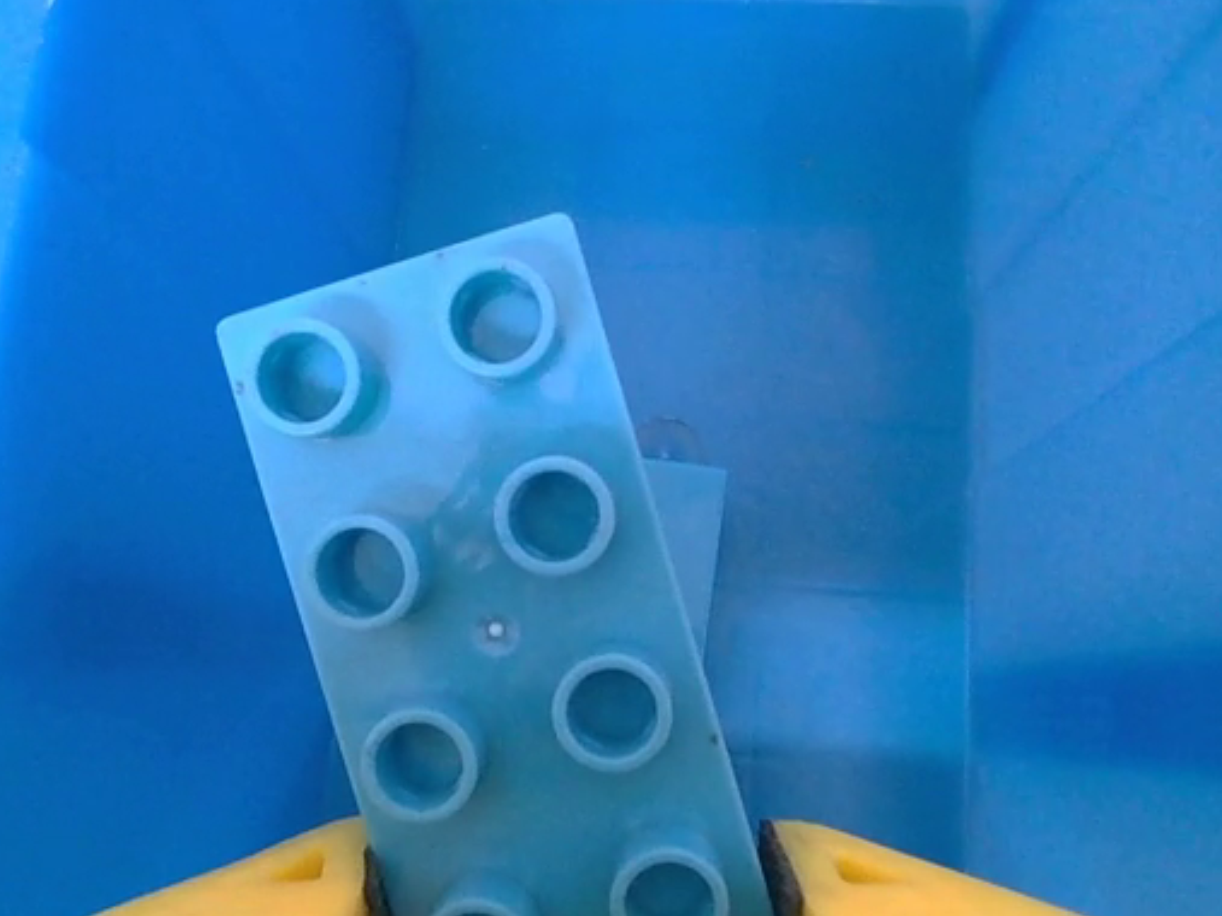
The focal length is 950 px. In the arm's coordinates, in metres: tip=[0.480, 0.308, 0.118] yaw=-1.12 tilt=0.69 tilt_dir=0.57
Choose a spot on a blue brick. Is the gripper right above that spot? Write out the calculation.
Blue brick: at (430, 401)
Where the gripper would land: (591, 867)
Gap right in the image ≈ -0.011 m
Gap up in the image ≈ 0.041 m
Image right, in the arm's axes = (cos(yaw), sin(yaw)) = (cos(-1.12), sin(-1.12)) = (0.436, -0.900)
Image up, in the arm's axes = (-sin(yaw), cos(yaw)) = (0.900, 0.436)
Move = gap right · image right + gap up · image up = -0.011 · (0.436, -0.900) + 0.041 · (0.900, 0.436) = (0.032, 0.028) m
New position = tip + move = (0.480, 0.308) + (0.032, 0.028) = (0.512, 0.336) m
Length of the move = √(0.032² + 0.028²) = 0.043 m
Lined up (within 0.02 m)? 0.043 ≥ 0.02, so no
